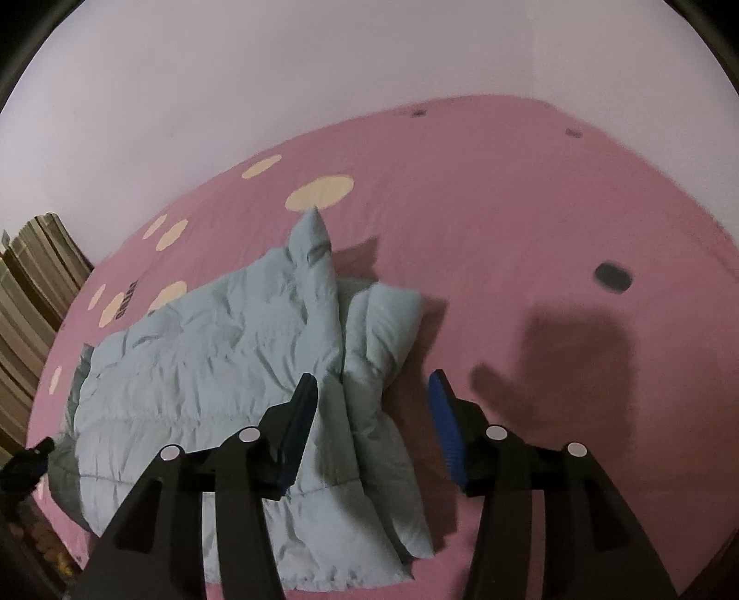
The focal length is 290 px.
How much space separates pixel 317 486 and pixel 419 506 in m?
0.052

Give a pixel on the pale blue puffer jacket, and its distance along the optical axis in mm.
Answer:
(221,369), 201 mm

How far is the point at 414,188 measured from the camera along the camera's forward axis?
0.319m

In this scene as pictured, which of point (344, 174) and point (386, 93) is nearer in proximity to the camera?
point (344, 174)

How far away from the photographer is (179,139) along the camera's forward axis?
1.898ft

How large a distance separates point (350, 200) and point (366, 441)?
29.5 cm

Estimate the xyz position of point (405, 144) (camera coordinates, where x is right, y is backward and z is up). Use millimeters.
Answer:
(54, -421, 285)

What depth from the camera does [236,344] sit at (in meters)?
0.209

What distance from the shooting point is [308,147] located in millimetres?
555

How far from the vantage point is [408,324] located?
0.550 feet

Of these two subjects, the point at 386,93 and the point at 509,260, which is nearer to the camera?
the point at 509,260

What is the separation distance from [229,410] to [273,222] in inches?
10.99

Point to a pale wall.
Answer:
(323,69)

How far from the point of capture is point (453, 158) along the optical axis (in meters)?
0.351

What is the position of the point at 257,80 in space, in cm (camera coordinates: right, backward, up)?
(-30.7, -51.2, 61.0)

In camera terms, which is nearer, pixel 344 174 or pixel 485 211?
pixel 485 211

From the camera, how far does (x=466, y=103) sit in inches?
21.56

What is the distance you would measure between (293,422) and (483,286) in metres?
0.171

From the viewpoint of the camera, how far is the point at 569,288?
18.1 centimetres
